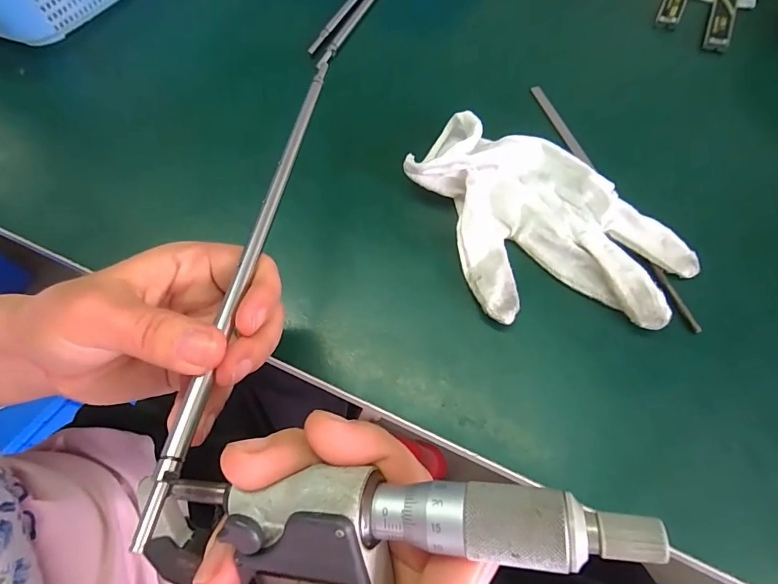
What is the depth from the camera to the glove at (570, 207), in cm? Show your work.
Edge pixels: (436, 139), (668, 324)
True size across the line of sight ≈ 17.1 cm
Apparent size = √((668 - 436)² + (324 - 139)²) = 297 px
Focal length ≈ 430 px
Distance from the camera = focal length × true size / apparent size = 430 × 17.1 / 297 = 24.8 cm
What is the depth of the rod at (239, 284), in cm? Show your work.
Edge pixels: (319, 62), (137, 552)
True size across the line of sight ≈ 25.0 cm
Apparent size = √((319 - 137)² + (552 - 62)²) = 523 px
Distance from the camera = focal length × true size / apparent size = 430 × 25.0 / 523 = 20.6 cm
